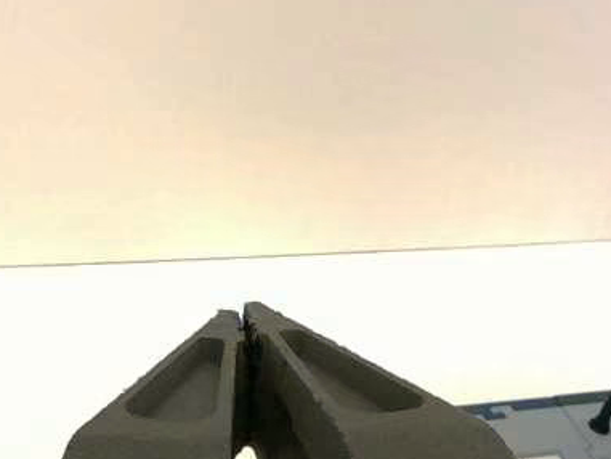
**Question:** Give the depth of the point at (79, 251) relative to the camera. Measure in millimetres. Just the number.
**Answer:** 709

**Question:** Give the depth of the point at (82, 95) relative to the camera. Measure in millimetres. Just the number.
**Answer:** 620

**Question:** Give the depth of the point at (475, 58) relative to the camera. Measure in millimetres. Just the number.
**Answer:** 715

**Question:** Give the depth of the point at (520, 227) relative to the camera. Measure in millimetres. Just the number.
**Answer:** 854

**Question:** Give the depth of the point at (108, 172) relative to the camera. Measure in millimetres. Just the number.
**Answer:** 670

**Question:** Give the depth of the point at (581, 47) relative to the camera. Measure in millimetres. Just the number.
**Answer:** 742

